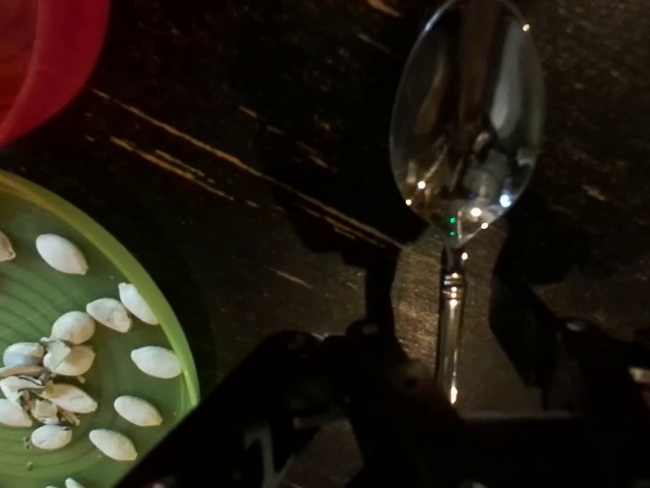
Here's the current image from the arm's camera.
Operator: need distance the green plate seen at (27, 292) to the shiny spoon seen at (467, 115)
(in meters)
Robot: 0.172 meters.
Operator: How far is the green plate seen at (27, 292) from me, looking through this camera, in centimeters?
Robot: 19.5 centimeters.
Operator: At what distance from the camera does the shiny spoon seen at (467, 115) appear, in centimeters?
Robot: 12.6 centimeters.
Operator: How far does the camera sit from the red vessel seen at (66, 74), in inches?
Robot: 5.4 inches.
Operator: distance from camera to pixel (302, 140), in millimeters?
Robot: 162 millimeters.
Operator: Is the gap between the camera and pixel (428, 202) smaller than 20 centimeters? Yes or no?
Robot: Yes.
